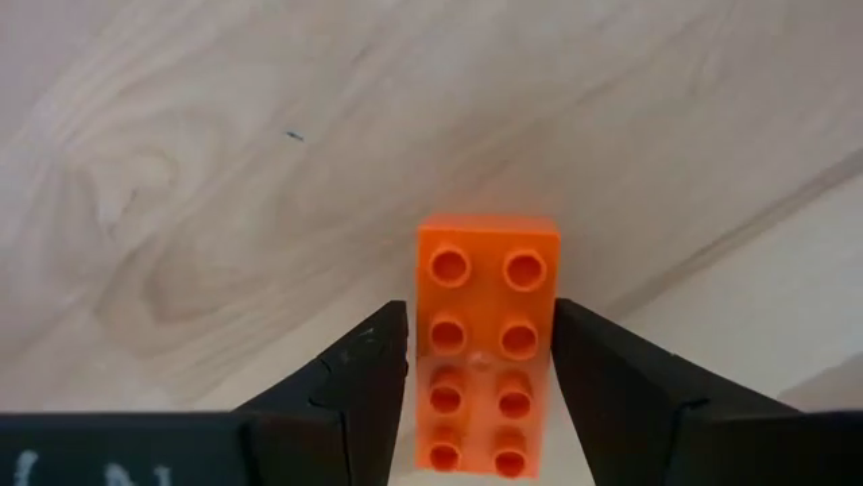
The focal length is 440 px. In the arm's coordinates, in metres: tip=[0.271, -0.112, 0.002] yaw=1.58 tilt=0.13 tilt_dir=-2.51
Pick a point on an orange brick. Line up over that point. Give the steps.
Orange brick: pixel (487, 290)
Where the gripper would land: (475, 324)
Gap right in the picture ≈ 0.003 m
Gap up in the picture ≈ 0.012 m
Picture right, in the arm's axes = (cos(yaw), sin(yaw)) = (cos(1.58), sin(1.58)) = (-0.009, 1.000)
Picture up, in the arm's axes = (-sin(yaw), cos(yaw)) = (-1.000, -0.009)
Move = gap right × picture right + gap up × picture up = 0.003 × (-0.009, 1.000) + 0.012 × (-1.000, -0.009) = (-0.012, 0.003) m
Goal = tip + move = (0.271, -0.112) + (-0.012, 0.003) = (0.259, -0.109) m
Distance to move = √((-0.012)² + 0.003²) = 0.012 m
Lined up before moving (within 0.02 m)? 0.012 < 0.02, so yes
